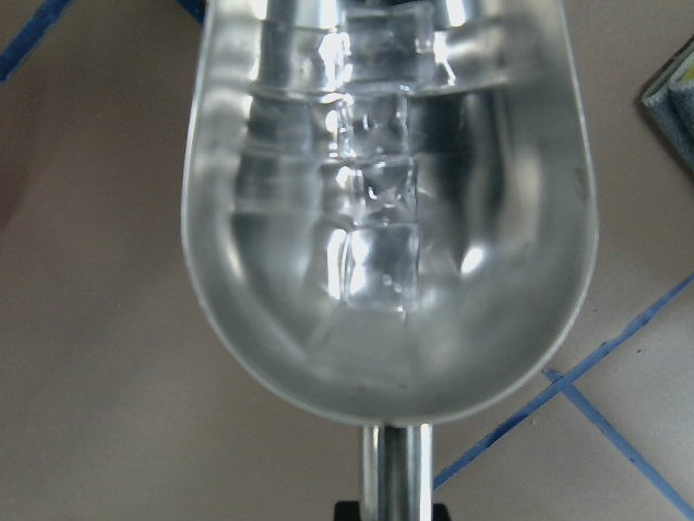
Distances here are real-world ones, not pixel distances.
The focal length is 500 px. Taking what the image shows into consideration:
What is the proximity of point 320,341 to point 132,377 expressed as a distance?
0.889ft

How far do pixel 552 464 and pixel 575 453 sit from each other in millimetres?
20

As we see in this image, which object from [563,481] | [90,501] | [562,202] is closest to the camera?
[562,202]

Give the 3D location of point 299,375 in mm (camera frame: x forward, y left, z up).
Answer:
(98, 9, -22)

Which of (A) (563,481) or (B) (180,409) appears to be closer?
(B) (180,409)

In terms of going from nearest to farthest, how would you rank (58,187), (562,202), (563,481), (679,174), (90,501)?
(562,202) → (58,187) → (679,174) → (90,501) → (563,481)

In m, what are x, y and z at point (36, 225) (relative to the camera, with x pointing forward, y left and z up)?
(0.289, 0.178, 0.020)

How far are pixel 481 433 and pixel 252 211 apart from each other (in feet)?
1.045

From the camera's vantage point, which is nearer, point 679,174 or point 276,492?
point 679,174

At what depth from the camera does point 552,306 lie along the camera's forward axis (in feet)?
0.428

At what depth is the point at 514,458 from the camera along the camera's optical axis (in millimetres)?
397

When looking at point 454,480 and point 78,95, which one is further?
point 454,480

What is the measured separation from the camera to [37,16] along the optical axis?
250 millimetres

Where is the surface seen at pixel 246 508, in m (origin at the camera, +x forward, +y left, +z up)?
(0.385, 0.077, -0.189)

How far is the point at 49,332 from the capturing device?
0.314 m

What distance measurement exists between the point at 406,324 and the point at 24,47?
0.852 feet

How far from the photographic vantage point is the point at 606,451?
405 mm

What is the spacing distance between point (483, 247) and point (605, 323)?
10.95 inches

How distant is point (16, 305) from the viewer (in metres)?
0.305

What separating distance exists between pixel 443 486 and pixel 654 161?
0.922 ft

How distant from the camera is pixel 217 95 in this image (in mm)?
140

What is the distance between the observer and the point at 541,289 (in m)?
0.128

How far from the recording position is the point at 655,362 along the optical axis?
0.377m
